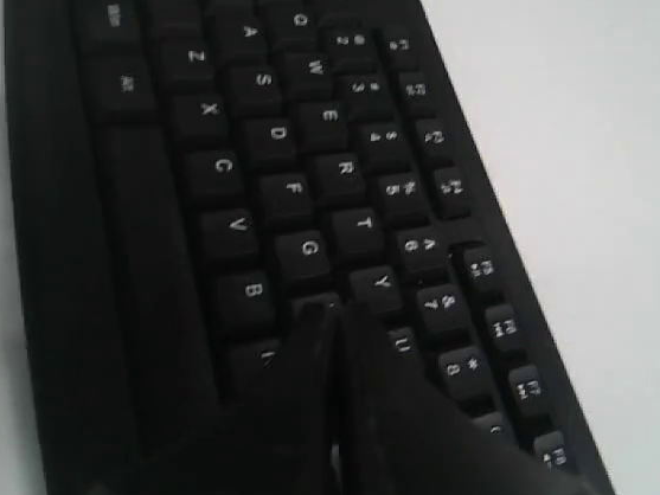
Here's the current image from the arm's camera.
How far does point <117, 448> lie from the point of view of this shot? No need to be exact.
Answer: 0.14 m
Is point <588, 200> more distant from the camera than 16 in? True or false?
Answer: False
